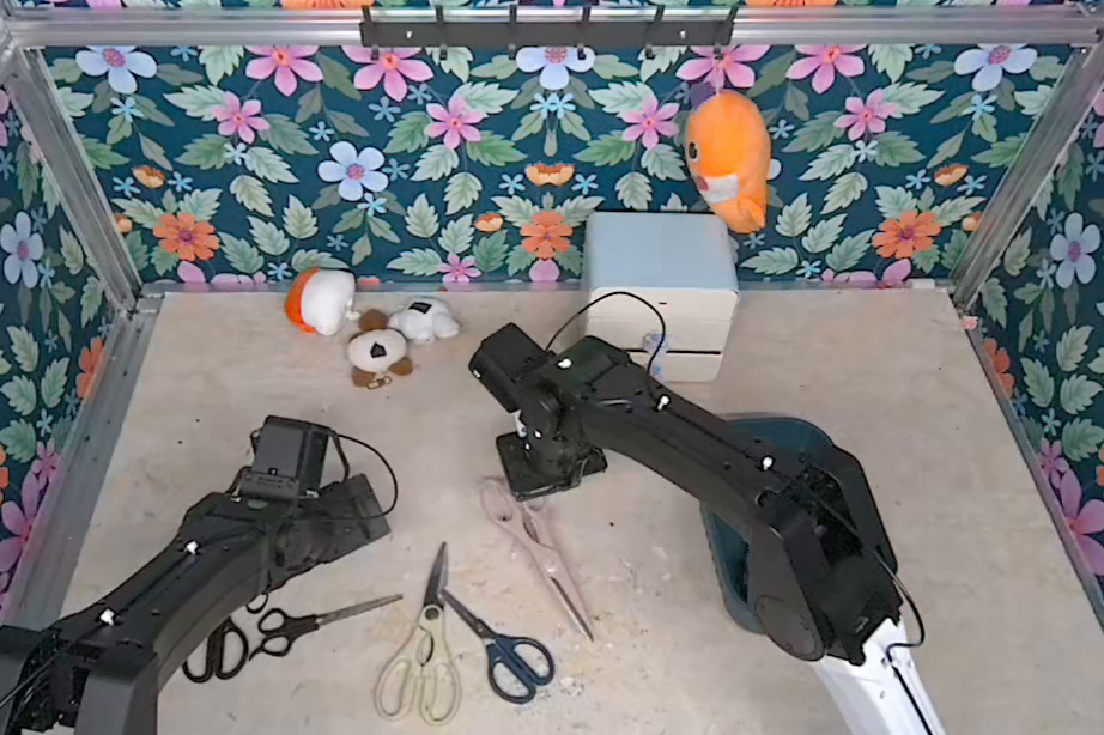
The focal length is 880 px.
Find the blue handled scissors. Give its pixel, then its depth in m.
(516, 666), 0.893 m
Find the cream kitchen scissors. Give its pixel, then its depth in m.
(424, 680), 0.878 m
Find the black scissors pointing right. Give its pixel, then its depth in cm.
(276, 629), 91.4 cm
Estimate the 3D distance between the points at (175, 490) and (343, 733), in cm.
35.8
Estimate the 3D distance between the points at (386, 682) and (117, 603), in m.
0.42
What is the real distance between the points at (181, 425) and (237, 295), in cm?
22.8
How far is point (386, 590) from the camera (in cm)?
94.7
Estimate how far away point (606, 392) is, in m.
0.70
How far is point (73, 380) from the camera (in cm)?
115.3
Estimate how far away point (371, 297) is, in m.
1.22
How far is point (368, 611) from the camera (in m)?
0.93
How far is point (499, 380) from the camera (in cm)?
81.0
